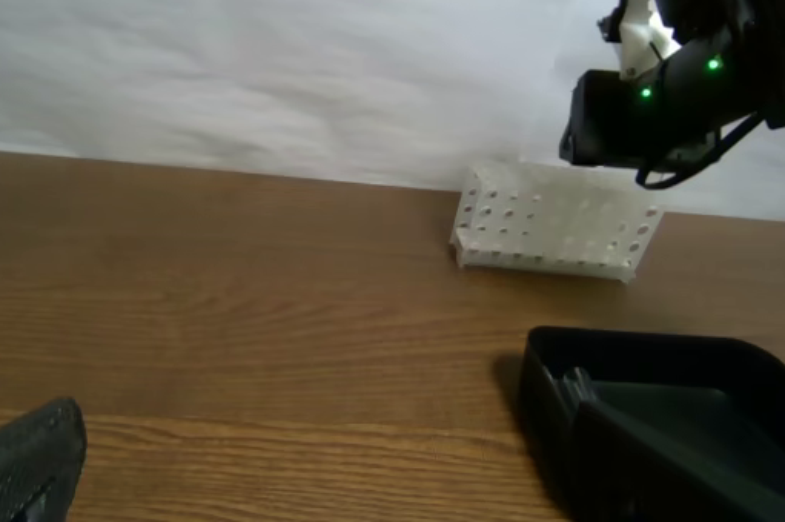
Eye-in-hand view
Align with the perforated white block seen at column 556, row 221: left or right? Reply in plain English.
To center on the perforated white block seen at column 556, row 221, the arm must translate right.
Compute the depth of the perforated white block seen at column 556, row 221 in camera coordinates. Roughly is fine. Reply in plain English.
The distance from the camera to the perforated white block seen at column 556, row 221 comes out to 466 mm.
